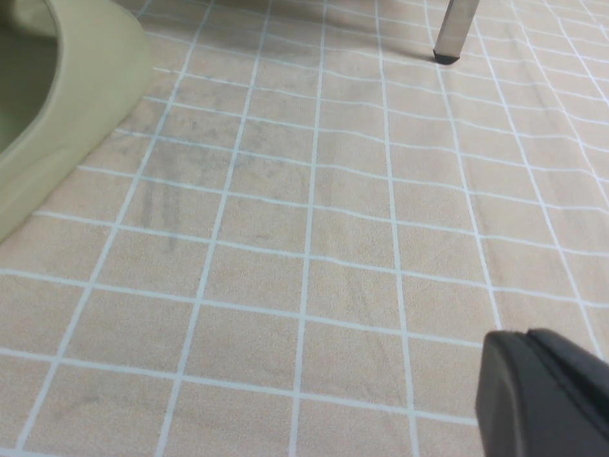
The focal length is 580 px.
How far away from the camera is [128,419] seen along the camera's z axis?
22.2 cm

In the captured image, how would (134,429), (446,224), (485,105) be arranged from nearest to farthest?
(134,429), (446,224), (485,105)

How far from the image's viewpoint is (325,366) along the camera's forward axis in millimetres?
256

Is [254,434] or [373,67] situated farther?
[373,67]

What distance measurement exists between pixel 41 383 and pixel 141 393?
0.128 feet

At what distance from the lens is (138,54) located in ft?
1.19

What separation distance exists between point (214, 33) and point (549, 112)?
0.882ft

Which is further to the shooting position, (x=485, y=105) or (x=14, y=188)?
(x=485, y=105)

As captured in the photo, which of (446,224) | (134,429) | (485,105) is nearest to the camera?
(134,429)

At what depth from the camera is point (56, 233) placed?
28.5 centimetres

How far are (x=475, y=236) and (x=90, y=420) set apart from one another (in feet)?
0.74

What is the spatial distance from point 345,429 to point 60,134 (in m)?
0.20

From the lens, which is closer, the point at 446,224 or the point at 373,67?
the point at 446,224

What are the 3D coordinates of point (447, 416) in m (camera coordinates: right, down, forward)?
(0.061, 0.080, 0.248)

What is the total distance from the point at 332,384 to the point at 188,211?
0.12m

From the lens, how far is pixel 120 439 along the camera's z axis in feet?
0.71

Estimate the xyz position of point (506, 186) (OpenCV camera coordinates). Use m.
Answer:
(0.130, -0.027, 0.380)

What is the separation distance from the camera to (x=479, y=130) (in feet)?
1.40

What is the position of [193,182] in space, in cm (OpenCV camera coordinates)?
(-6.3, -2.6, 32.9)

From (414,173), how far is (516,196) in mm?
66

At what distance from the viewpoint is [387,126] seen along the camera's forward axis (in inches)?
16.08

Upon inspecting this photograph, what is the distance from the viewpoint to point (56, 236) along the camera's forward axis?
0.929 ft

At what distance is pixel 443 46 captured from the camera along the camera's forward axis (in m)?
0.48
